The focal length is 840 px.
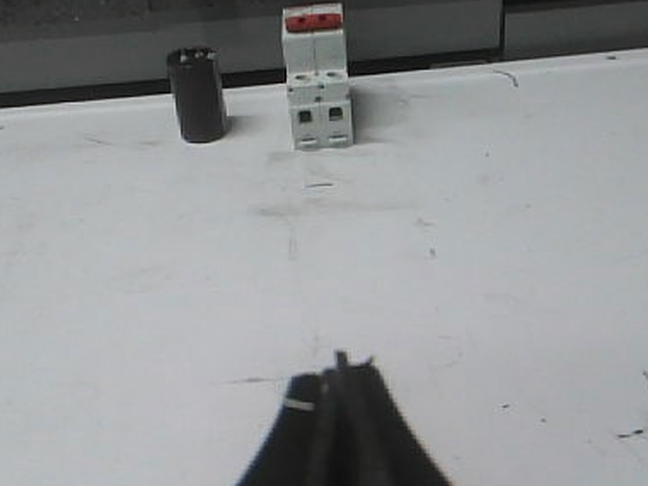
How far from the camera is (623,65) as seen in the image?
53.7 cm

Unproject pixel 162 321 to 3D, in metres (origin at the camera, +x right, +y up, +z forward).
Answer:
(-0.072, -0.035, 0.376)

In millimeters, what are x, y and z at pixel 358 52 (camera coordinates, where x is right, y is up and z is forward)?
(24, 129, 564)

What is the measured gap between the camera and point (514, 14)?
0.547 metres

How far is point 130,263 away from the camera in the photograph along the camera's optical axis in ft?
1.359

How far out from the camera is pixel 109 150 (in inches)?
20.00

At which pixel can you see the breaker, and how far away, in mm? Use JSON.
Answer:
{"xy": [319, 77], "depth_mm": 465}

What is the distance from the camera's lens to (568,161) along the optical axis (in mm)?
453

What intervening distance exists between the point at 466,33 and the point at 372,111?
0.094 metres

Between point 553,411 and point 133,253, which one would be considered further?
point 133,253

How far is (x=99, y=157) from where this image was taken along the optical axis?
50.3 centimetres

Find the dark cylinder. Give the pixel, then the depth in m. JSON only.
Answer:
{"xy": [196, 96], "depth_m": 0.487}

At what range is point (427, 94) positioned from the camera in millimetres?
529

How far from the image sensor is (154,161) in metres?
0.493

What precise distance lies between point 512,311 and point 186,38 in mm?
301

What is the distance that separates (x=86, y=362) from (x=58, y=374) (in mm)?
12

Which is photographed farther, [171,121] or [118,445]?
[171,121]

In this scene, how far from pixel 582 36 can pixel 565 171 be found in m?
0.154

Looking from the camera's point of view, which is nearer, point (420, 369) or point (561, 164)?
point (420, 369)
